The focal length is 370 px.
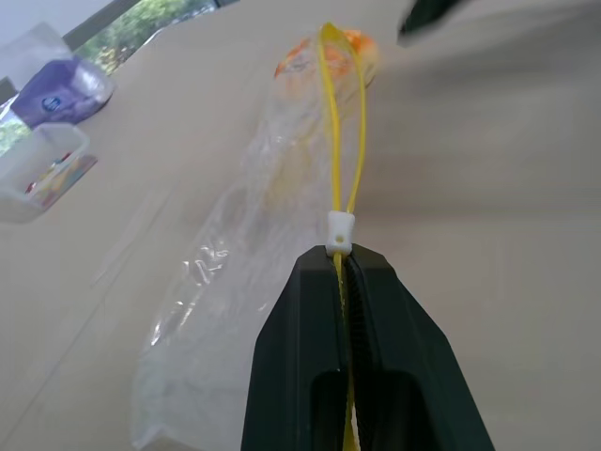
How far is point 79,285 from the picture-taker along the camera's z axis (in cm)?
25.6

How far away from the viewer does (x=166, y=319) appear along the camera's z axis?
0.655 feet

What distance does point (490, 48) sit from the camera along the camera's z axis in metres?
0.249

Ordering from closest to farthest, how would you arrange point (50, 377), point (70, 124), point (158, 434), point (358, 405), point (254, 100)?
point (358, 405), point (158, 434), point (50, 377), point (254, 100), point (70, 124)

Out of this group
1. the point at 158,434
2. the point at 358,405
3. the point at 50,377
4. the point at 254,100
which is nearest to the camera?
the point at 358,405

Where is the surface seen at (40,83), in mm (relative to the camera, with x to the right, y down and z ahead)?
(-307, -172, 434)

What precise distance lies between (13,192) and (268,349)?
1.513 feet

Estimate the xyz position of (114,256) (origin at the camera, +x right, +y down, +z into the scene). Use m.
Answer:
(-0.132, 0.019, 0.262)

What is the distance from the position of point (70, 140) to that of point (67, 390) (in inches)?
12.16

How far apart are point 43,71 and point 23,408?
15.70 inches

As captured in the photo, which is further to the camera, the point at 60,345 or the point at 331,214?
the point at 60,345

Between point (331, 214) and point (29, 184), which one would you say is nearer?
point (331, 214)

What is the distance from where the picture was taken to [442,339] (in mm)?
66

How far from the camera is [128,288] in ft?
0.766

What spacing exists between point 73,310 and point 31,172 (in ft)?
0.822

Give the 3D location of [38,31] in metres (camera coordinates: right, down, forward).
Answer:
(-0.330, -0.248, 0.461)

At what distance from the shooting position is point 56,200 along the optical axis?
358mm

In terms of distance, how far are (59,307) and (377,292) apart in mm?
254

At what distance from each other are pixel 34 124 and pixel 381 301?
0.501 metres

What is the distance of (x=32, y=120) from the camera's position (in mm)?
423

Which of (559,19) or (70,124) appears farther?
(70,124)

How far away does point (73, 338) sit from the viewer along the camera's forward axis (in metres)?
0.224

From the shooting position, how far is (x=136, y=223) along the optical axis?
278 mm
